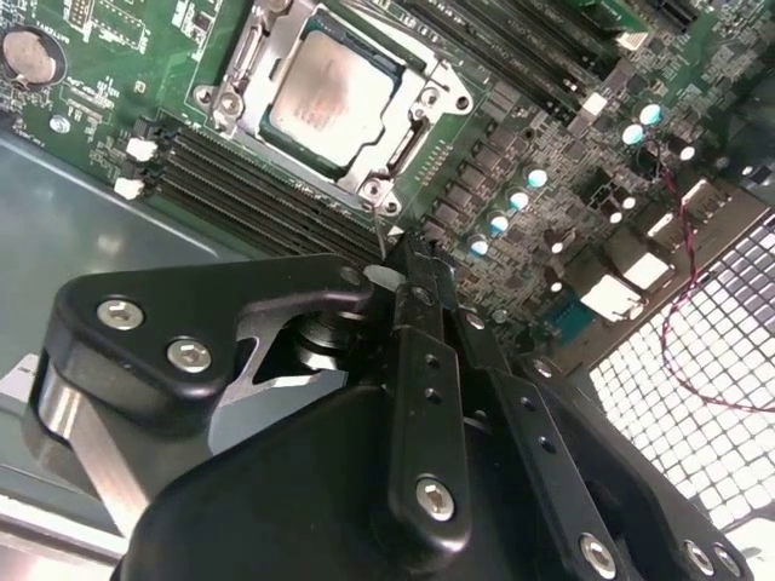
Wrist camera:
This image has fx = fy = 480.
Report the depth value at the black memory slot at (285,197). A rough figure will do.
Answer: I'd estimate 226 millimeters.
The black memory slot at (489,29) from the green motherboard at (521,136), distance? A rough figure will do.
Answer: Looks like 45 millimeters.
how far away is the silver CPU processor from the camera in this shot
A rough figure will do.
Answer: Estimated at 195 millimeters.
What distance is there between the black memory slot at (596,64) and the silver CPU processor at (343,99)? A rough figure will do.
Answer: Around 99 millimeters.
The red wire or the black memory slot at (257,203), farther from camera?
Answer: I'd go with the black memory slot.
